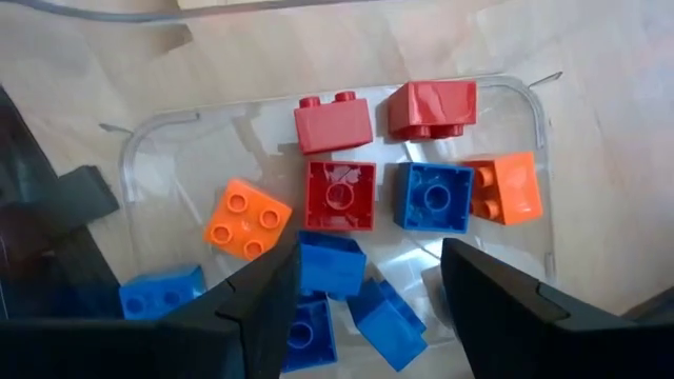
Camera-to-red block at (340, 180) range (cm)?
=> 15.8
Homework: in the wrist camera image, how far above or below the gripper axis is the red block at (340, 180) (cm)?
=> up by 0.5
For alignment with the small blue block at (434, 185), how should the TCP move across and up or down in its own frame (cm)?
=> right by 3.5 / up by 0.1
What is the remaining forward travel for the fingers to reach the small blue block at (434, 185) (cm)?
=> 5.9
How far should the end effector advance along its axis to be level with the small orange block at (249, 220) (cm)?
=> 4.7
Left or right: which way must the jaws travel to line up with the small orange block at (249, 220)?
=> left
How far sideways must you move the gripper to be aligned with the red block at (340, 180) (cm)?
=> left by 1.0
